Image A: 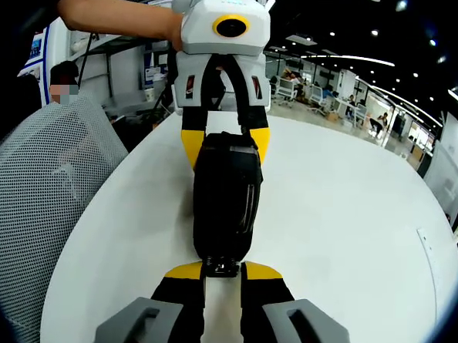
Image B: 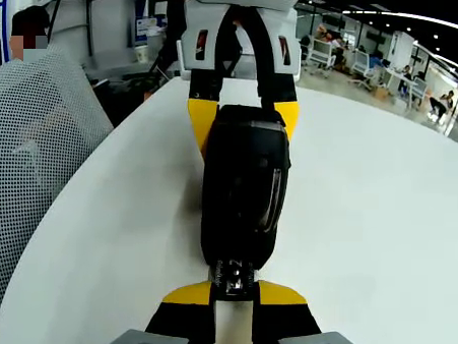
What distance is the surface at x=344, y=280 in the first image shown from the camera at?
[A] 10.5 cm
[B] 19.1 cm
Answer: A
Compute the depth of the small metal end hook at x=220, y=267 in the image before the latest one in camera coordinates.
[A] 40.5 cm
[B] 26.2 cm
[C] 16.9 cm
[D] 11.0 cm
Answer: D
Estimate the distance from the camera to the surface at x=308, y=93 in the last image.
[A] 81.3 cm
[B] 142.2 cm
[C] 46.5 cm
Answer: C
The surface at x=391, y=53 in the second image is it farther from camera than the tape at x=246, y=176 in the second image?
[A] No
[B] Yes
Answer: B
